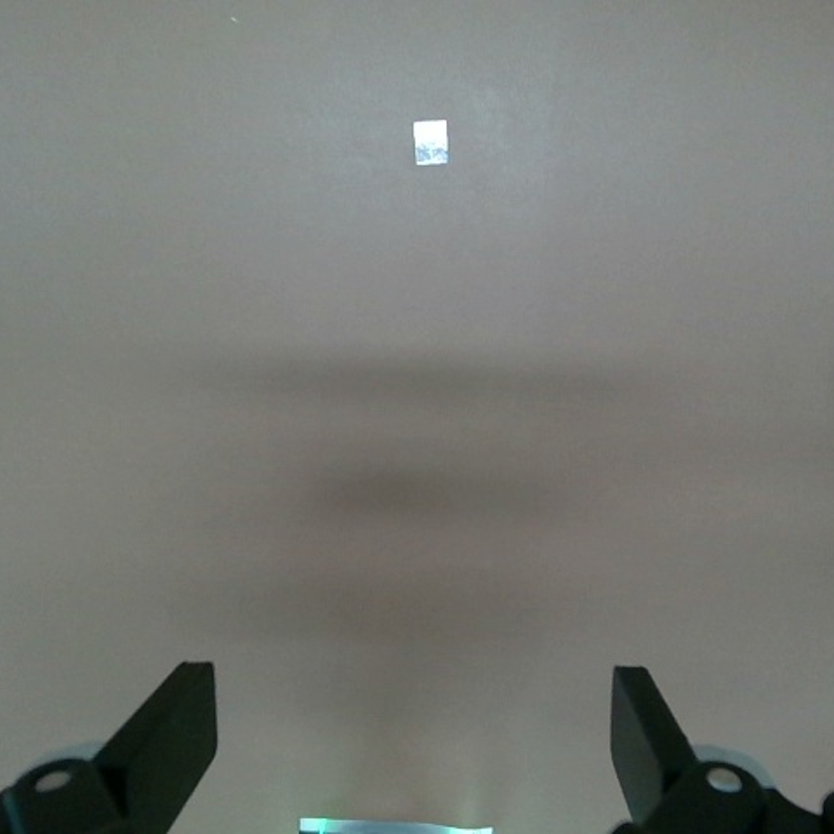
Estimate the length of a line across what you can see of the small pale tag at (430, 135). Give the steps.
Actual span ≈ 3.1 cm
Endpoints: (430, 120), (430, 164)
Span in pixels = 164 - 120 = 44 px
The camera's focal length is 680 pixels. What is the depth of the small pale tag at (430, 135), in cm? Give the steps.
Distance = focal length * actual span / span in pixels = 680 * 3.1 / 44 = 47.9 cm
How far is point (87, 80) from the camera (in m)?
0.489
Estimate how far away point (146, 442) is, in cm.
56.6
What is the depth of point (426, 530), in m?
0.591
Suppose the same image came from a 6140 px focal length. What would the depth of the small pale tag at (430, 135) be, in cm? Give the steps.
Distance = focal length * actual span / span in pixels = 6140 * 3.1 / 44 = 432.6 cm
